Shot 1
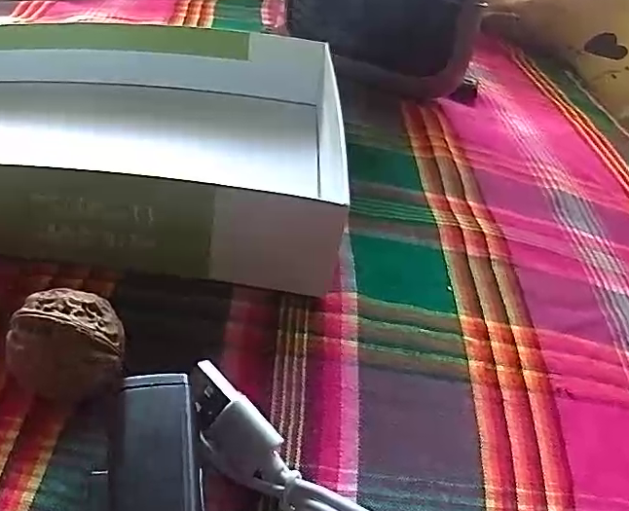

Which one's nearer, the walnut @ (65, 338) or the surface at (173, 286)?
The walnut @ (65, 338)
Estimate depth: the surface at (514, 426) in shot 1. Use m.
0.166 m
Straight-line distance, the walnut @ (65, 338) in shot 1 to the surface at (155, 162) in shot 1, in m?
0.116 m
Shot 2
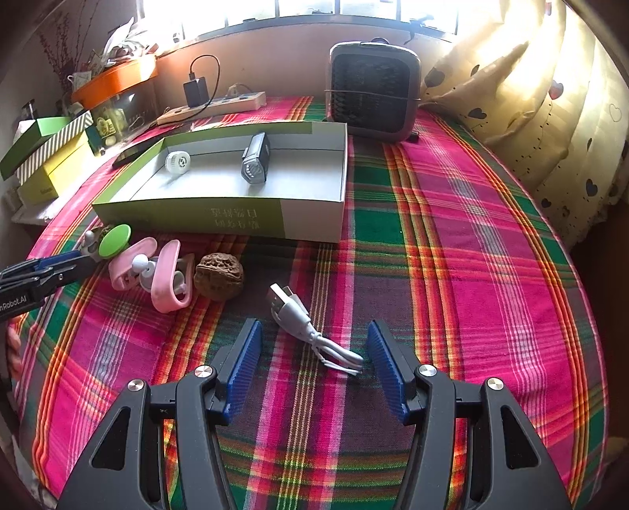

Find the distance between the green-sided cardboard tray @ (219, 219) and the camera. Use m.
0.158 m
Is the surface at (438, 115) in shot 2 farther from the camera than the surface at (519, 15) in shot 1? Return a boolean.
False
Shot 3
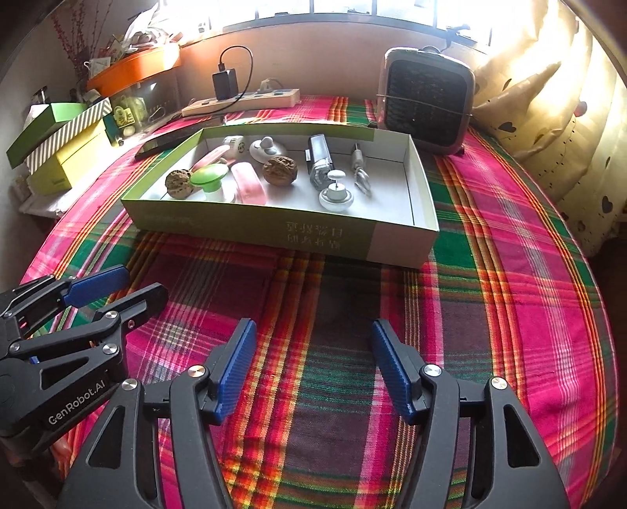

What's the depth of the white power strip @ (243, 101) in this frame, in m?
0.380 m
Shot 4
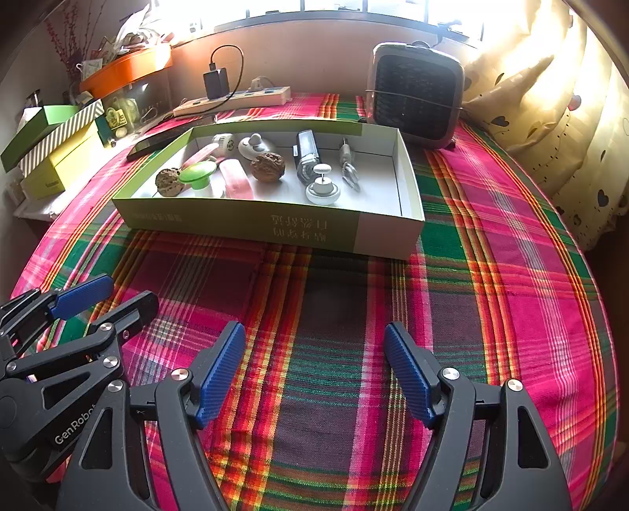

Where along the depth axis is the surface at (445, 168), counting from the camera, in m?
0.228 m
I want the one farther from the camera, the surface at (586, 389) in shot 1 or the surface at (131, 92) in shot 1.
The surface at (131, 92) in shot 1
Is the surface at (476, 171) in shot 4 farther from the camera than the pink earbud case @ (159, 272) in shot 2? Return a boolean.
True
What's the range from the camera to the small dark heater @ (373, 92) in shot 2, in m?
0.226 m
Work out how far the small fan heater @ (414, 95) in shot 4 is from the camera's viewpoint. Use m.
0.209 m
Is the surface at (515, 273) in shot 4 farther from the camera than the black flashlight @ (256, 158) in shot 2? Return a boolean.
False
